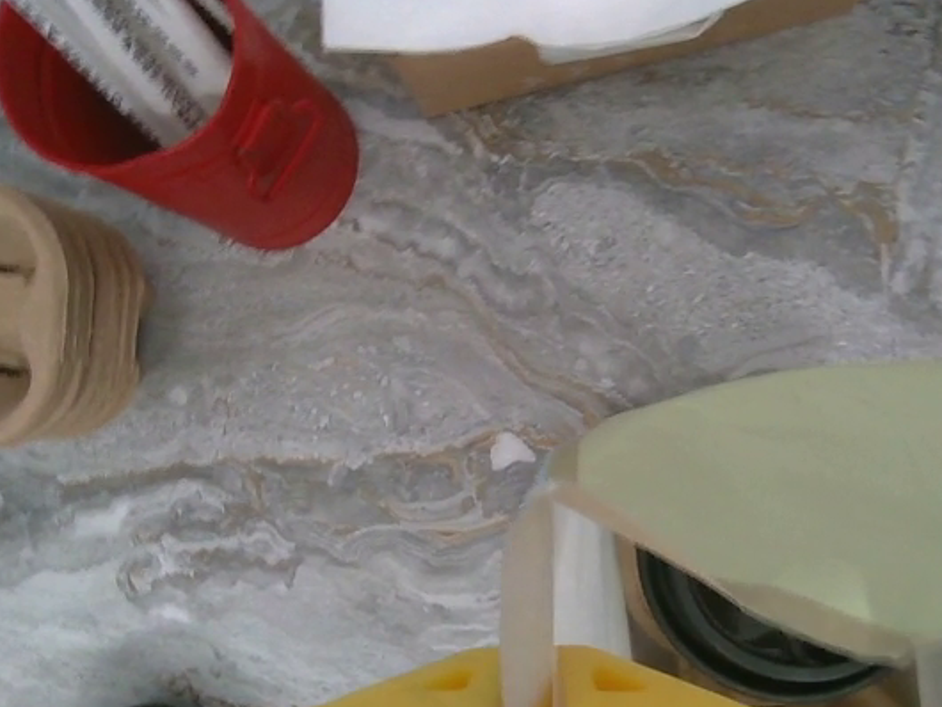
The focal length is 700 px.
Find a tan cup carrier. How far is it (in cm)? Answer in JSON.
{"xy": [23, 315], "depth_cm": 27.4}
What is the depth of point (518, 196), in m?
0.34
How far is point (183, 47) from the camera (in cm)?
26.6
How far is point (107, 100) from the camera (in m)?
0.29
